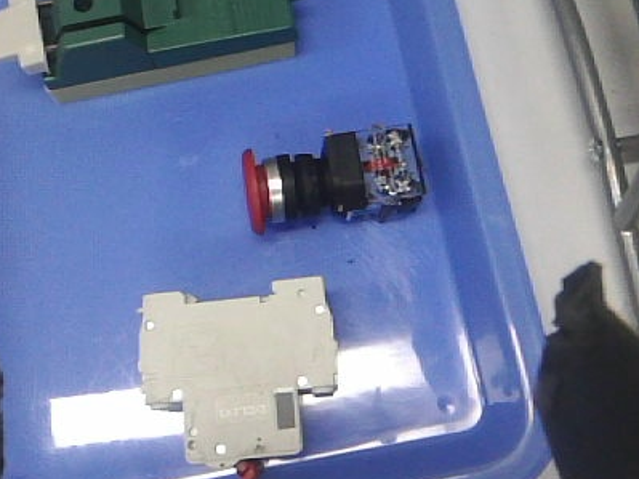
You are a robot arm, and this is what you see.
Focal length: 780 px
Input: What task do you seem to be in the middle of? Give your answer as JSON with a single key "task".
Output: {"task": "picking up or sorting electrical parts in a tray"}
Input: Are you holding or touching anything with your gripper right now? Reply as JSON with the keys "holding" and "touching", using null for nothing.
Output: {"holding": null, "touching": null}
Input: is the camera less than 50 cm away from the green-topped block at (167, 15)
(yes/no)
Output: yes
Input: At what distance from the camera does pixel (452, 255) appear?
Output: 34.8 cm
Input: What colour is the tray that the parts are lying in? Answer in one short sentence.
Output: The tray is blue.
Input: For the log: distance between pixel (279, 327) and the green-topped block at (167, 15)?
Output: 15.1 cm
